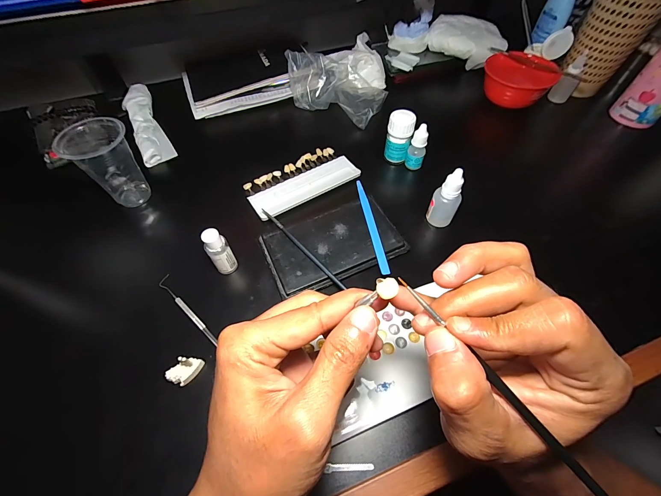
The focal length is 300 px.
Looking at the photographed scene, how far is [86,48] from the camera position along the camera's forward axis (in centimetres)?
49.3

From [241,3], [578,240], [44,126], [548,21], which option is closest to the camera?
[44,126]

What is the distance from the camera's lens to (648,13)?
0.402 metres

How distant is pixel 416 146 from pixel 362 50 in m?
0.232

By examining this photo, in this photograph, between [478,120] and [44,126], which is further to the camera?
[478,120]

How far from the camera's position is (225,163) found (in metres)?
0.533

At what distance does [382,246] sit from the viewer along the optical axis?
0.335 meters

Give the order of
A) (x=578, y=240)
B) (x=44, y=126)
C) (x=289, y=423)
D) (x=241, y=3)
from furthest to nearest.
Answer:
(x=578, y=240), (x=241, y=3), (x=44, y=126), (x=289, y=423)

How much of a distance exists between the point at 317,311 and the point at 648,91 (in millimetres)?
589

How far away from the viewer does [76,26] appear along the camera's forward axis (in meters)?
0.471

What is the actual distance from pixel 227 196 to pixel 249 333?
1.458ft

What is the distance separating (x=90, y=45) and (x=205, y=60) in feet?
0.578

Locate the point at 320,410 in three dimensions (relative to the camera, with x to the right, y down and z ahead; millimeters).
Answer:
(-4, 71, 132)

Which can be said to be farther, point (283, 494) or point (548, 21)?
point (548, 21)

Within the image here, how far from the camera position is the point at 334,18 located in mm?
581

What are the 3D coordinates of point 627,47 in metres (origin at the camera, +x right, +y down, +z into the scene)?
(0.439, -0.296, 0.444)

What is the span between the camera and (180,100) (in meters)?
0.505

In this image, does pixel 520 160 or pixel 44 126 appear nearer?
pixel 44 126

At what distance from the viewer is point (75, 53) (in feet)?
1.613

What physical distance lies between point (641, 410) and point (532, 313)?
1244 mm

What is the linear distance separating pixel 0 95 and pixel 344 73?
562mm

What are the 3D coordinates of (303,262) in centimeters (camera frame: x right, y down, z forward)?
(-2.9, 1.6, 33.0)

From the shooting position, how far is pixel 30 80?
19.28 inches
